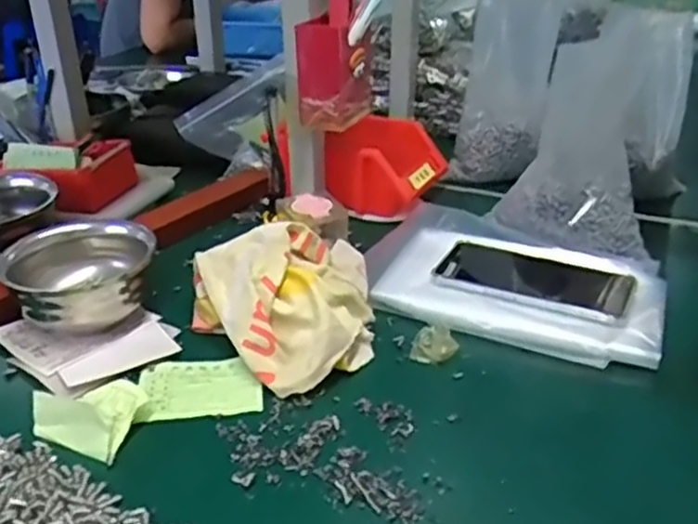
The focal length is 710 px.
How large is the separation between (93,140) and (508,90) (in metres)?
0.48

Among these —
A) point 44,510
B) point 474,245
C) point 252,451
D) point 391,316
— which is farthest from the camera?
point 474,245

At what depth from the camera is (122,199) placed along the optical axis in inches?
31.30

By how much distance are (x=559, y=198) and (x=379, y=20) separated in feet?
1.47

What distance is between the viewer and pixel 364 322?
587 millimetres

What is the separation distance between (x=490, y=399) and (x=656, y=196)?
40.2 cm

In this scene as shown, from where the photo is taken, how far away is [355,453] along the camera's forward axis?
1.548ft

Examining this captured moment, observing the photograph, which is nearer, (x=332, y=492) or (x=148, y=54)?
(x=332, y=492)

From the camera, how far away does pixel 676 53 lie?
679 mm

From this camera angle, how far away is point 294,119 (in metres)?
0.71

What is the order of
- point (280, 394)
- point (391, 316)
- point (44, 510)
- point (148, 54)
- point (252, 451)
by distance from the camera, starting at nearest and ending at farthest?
point (44, 510) < point (252, 451) < point (280, 394) < point (391, 316) < point (148, 54)

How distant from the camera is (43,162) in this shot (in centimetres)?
76.6

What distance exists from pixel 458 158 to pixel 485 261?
20.5 cm

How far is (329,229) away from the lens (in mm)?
689

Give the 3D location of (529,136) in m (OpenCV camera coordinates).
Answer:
(0.202, -0.141, 0.790)

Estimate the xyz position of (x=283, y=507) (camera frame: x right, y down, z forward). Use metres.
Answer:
(-0.041, 0.152, 0.438)

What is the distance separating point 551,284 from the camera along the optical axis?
687 mm

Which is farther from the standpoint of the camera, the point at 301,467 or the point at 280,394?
the point at 280,394

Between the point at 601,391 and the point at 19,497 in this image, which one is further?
the point at 601,391

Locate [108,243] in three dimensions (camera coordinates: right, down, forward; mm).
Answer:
(-213, -16, 625)

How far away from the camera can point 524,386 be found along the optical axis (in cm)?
53.8

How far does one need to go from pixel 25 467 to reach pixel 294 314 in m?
0.21

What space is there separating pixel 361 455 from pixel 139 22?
4.221 ft
